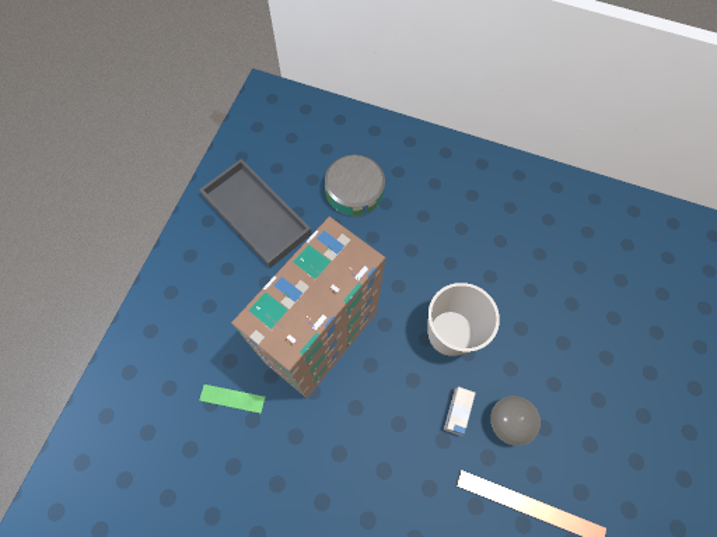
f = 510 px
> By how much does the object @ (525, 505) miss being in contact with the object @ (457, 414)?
4 cm.
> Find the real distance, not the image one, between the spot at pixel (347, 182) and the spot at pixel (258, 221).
14 cm.
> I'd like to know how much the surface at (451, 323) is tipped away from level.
0 degrees.
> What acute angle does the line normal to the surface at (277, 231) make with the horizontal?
90 degrees.
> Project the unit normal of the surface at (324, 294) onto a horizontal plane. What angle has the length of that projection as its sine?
0 degrees.
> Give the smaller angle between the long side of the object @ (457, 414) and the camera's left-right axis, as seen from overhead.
71 degrees.
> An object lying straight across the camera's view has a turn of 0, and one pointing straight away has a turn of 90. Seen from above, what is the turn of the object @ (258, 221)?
47 degrees.
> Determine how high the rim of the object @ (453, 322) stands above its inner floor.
8 cm.
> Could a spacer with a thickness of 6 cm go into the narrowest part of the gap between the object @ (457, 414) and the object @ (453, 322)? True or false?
False.
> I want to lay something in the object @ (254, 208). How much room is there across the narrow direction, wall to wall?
7 cm.
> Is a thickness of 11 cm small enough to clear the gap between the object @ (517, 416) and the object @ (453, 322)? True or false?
False.
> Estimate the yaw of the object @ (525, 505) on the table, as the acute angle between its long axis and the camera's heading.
71 degrees.
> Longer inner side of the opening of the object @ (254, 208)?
14 cm.
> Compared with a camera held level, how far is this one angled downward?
69 degrees.
